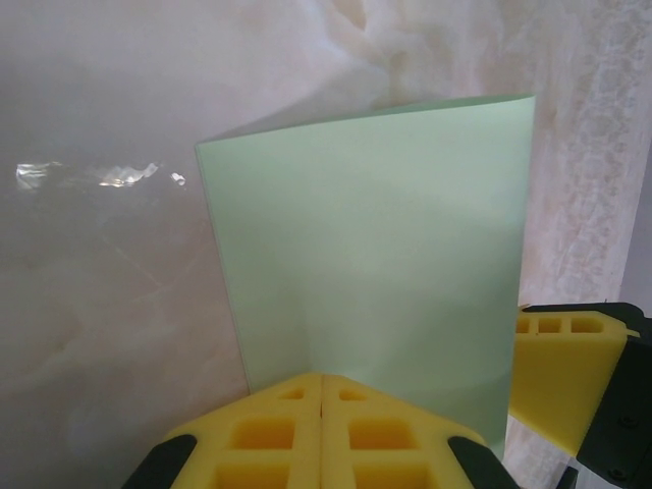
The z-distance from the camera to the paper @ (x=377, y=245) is 8.4cm.
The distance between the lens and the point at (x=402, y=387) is 9.9cm.
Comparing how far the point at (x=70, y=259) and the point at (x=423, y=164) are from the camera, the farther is the point at (x=423, y=164).
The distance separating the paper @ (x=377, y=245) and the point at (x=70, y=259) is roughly 5.5cm.
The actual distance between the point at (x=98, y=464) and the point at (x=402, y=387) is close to 6.6cm.
